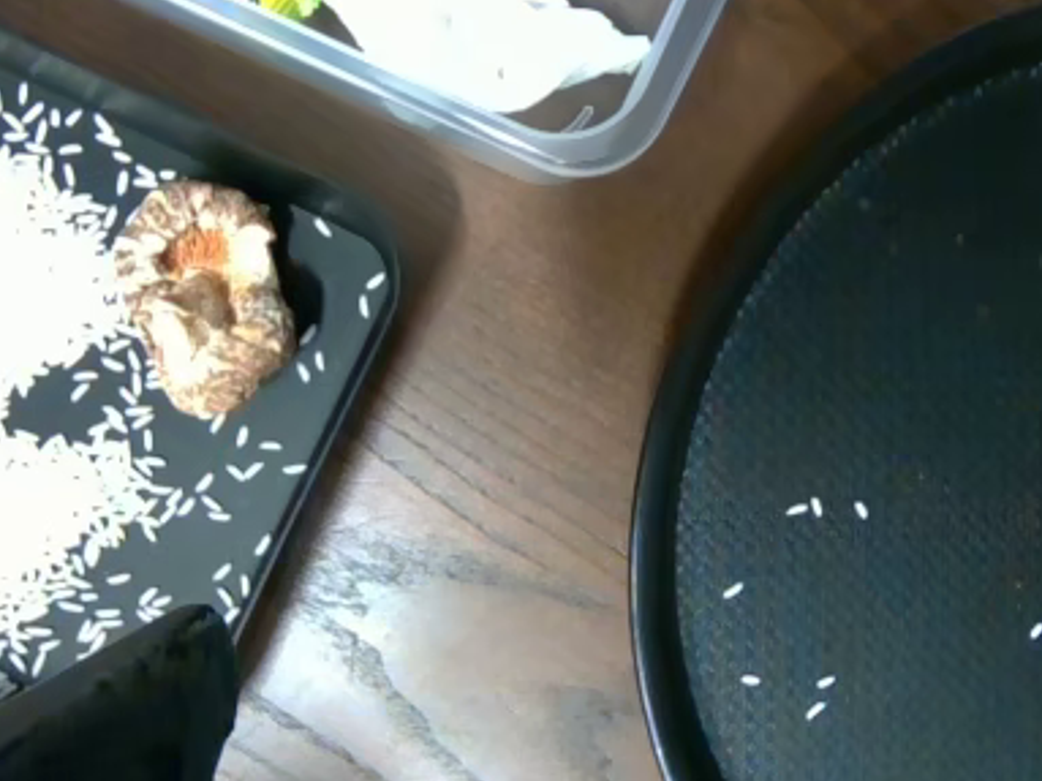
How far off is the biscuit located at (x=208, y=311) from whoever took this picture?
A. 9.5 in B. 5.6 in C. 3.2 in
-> A.
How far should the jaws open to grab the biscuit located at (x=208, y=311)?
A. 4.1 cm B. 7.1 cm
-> A.
